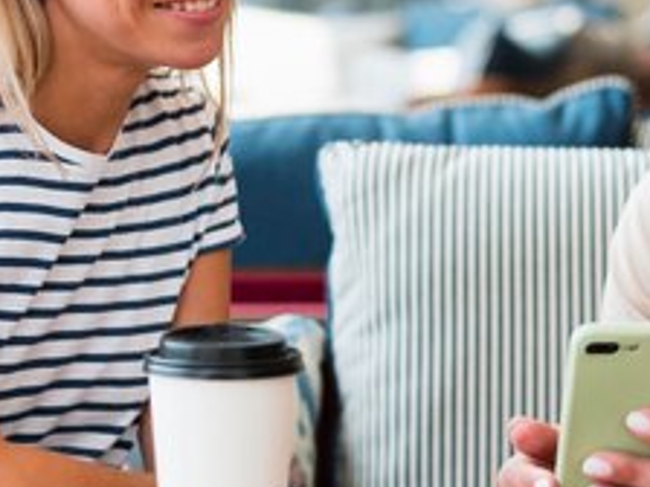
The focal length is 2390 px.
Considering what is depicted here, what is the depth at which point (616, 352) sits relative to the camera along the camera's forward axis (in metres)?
1.60

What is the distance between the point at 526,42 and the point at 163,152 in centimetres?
547

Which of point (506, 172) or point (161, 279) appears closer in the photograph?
point (161, 279)

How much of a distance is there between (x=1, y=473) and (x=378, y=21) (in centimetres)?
862

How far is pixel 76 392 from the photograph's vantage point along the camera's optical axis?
7.04ft

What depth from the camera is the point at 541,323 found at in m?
2.70

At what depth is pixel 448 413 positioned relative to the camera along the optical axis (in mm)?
2712

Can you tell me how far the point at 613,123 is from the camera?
3080 mm

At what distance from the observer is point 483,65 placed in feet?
24.2

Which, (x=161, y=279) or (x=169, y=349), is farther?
(x=161, y=279)

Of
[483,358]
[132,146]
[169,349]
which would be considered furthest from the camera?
[483,358]

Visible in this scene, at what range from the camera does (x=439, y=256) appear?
8.90 ft

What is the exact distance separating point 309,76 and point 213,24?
20.5ft

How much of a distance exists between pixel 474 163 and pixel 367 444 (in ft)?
1.13

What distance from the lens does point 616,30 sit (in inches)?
351

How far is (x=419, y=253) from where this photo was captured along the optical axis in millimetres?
2718

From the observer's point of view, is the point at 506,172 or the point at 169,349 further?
the point at 506,172

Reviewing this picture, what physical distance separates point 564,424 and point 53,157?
612mm

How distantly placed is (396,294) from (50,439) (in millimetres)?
658

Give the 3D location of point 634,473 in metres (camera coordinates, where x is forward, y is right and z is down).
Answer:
(1.66, 0.21, 0.16)

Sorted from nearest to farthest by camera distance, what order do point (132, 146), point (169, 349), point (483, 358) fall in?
point (169, 349)
point (132, 146)
point (483, 358)

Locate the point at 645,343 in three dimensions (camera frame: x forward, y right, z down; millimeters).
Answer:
(1600, 215, 67)

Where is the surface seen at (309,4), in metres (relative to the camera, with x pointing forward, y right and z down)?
(12.18, -0.08, -1.22)
